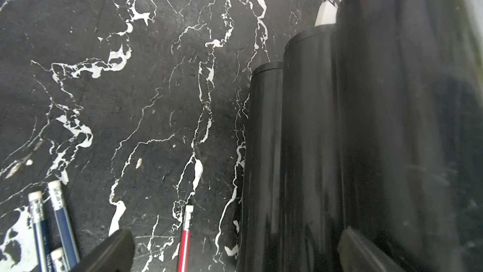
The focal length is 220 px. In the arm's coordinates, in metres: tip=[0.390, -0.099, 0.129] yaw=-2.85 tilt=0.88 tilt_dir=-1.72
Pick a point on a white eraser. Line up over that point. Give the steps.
White eraser: at (35, 196)
Where the gripper would land: (177, 216)
Offset right in the image ~ -0.101 m
Offset up in the image ~ 0.018 m
Image right, in the arm's axes = (cos(yaw), sin(yaw)) = (cos(-2.85), sin(-2.85)) = (-0.958, -0.287)
Image up, in the arm's axes = (-sin(yaw), cos(yaw)) = (0.287, -0.958)
Move = offset right * image right + offset up * image up = -0.101 * (-0.958, -0.287) + 0.018 * (0.287, -0.958) = (0.102, 0.012) m
Goal = tip + move = (0.390, -0.099) + (0.102, 0.012) = (0.492, -0.087) m
Distance to move = sqrt(0.102**2 + 0.012**2) = 0.103 m
Already lined up (within 0.02 m)? 0.103 >= 0.02, so no
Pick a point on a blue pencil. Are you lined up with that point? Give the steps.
Blue pencil: at (69, 247)
Where the gripper would land: (177, 216)
Offset right in the image ~ -0.075 m
Offset up in the image ~ -0.015 m
Image right, in the arm's axes = (cos(yaw), sin(yaw)) = (cos(-2.85), sin(-2.85)) = (-0.958, -0.287)
Image up, in the arm's axes = (-sin(yaw), cos(yaw)) = (0.287, -0.958)
Move = offset right * image right + offset up * image up = -0.075 * (-0.958, -0.287) + (-0.015) * (0.287, -0.958) = (0.068, 0.036) m
Goal = tip + move = (0.390, -0.099) + (0.068, 0.036) = (0.458, -0.063) m
Distance to move = sqrt(0.068**2 + 0.036**2) = 0.077 m
Lined up (within 0.02 m)? 0.077 >= 0.02, so no
